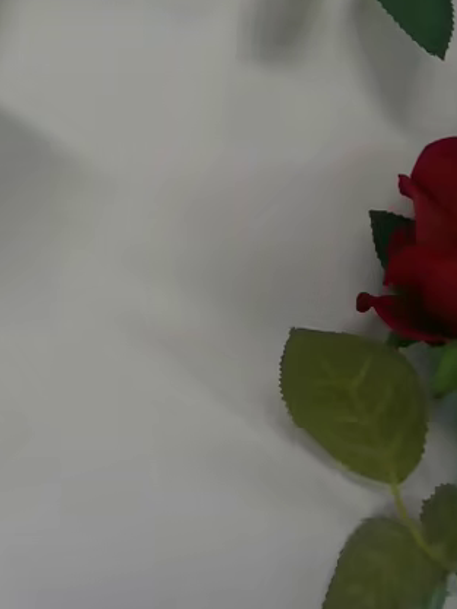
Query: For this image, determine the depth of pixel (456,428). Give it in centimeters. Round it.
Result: 22 cm
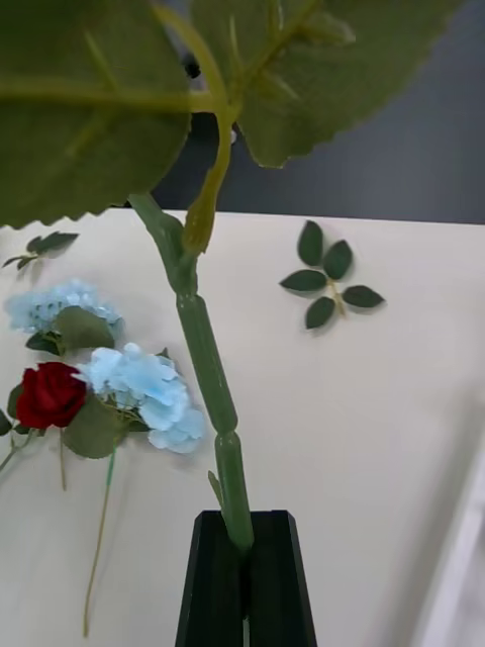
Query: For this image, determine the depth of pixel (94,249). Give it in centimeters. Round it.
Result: 70 cm
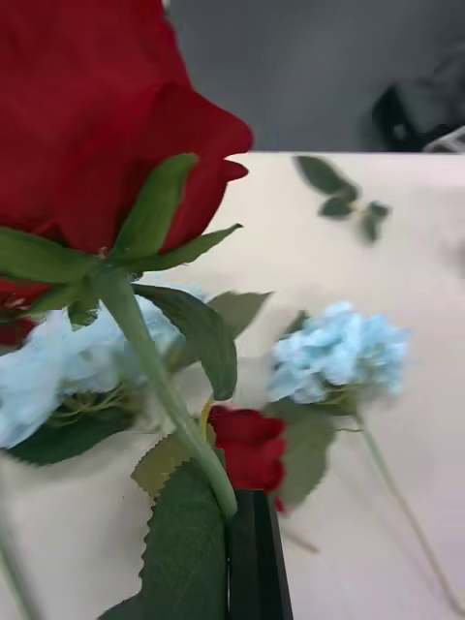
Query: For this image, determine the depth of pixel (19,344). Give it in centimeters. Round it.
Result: 29 cm
